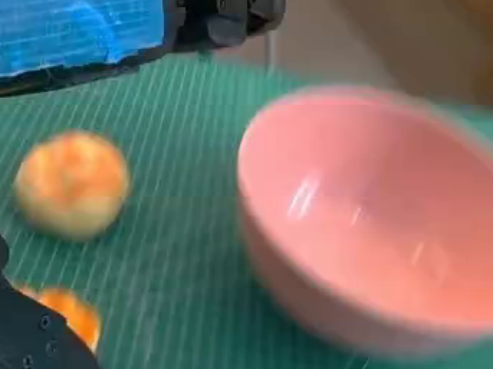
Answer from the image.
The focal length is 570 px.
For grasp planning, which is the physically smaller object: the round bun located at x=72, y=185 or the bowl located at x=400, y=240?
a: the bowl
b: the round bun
b
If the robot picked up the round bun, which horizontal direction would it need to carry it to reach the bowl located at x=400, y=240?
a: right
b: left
a
